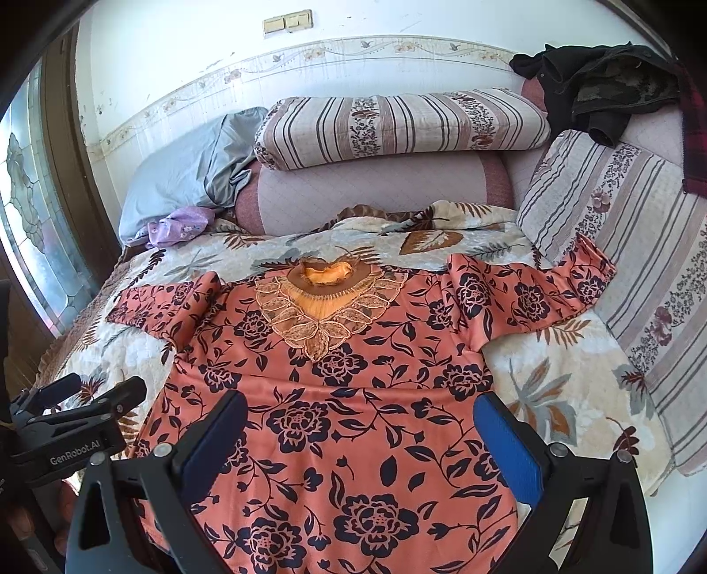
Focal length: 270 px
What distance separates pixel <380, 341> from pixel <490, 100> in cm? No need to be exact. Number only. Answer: 65
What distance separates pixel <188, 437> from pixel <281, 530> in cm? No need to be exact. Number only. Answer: 21
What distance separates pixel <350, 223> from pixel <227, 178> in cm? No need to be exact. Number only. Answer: 39
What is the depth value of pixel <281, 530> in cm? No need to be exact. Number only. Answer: 19
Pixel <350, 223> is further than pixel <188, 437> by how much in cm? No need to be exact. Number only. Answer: 58
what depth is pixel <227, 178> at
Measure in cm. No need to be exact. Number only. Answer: 65
